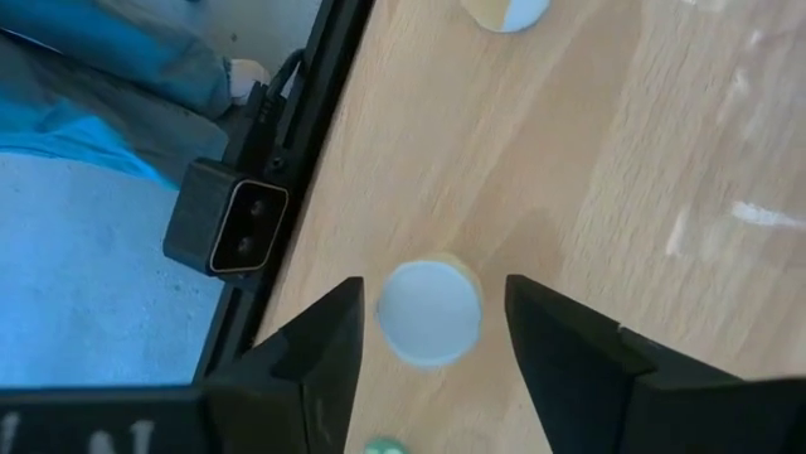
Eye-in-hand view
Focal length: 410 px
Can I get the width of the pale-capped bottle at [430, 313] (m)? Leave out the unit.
0.026
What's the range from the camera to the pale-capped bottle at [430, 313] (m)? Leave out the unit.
0.103
